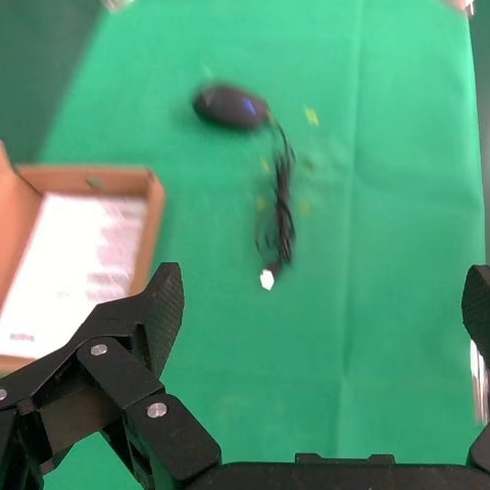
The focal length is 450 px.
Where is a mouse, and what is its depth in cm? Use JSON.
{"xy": [227, 105], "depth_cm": 56.9}
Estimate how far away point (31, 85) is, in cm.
63.8
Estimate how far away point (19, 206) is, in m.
0.531
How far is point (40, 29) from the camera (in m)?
0.687
